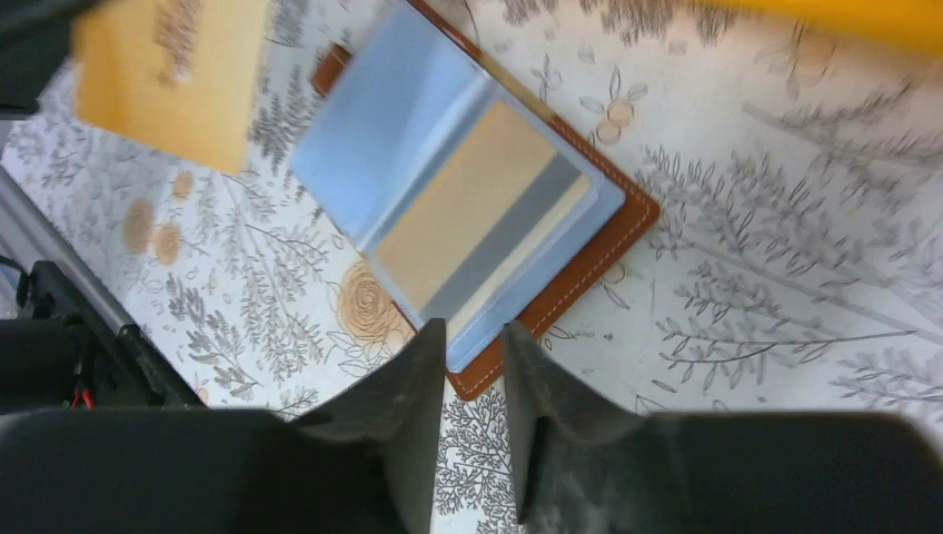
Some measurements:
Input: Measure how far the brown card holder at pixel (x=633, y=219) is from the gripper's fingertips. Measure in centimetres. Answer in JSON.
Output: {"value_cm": 6.7}
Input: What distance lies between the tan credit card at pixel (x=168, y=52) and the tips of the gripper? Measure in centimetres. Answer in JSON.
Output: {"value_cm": 12.0}
